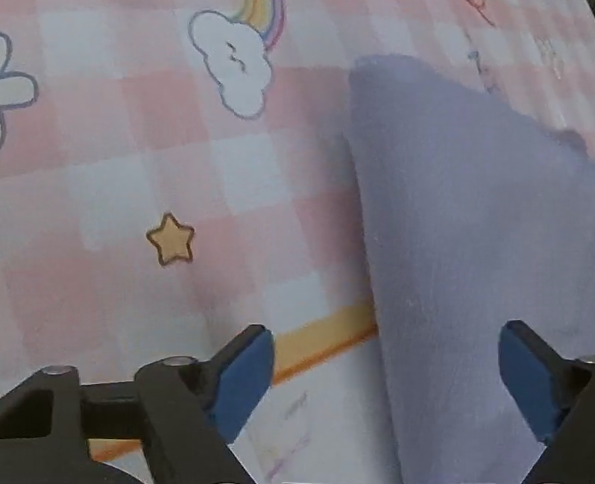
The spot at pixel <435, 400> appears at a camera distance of 18.3 cm.
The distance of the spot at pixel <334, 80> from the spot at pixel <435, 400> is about 13.2 cm.
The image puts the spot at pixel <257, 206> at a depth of 18.8 cm.
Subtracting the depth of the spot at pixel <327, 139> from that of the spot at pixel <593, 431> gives -14.3 cm.
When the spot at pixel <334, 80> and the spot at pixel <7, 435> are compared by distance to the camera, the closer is the spot at pixel <7, 435>.
